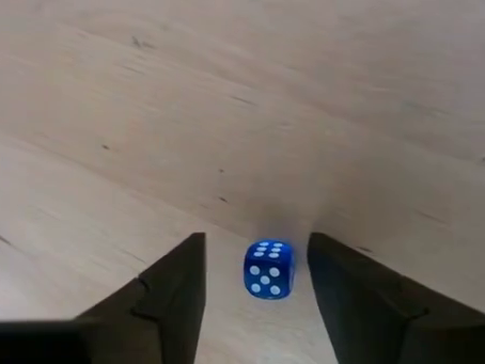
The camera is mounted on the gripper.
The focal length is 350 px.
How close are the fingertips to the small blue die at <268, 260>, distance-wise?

0.5 in

